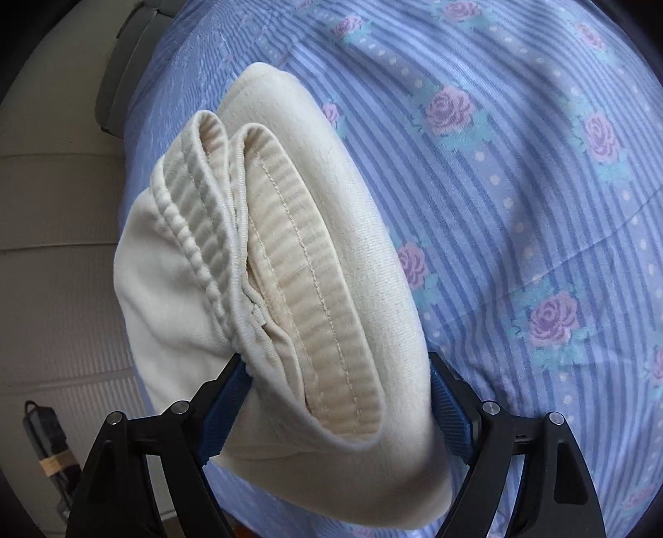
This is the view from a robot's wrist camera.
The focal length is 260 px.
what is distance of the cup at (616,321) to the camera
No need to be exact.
I can't find the cup in this picture.
The waistband at (289,268) — depth? No need to be exact.
10 cm
bed visible? True or false?
True
Depth of the pants at (364,256) from the viewer? No need to be exact.
9 cm
